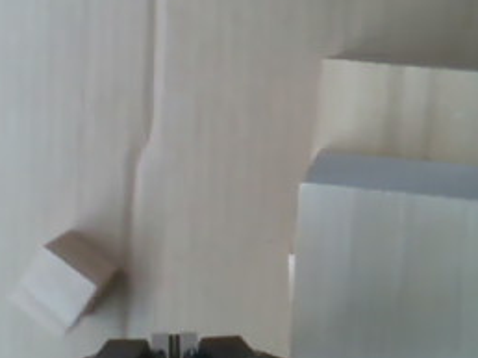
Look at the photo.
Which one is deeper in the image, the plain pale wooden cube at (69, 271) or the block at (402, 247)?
plain pale wooden cube

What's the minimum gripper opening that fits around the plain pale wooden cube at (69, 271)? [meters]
0.032

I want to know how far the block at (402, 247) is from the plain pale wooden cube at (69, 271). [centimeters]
16.9

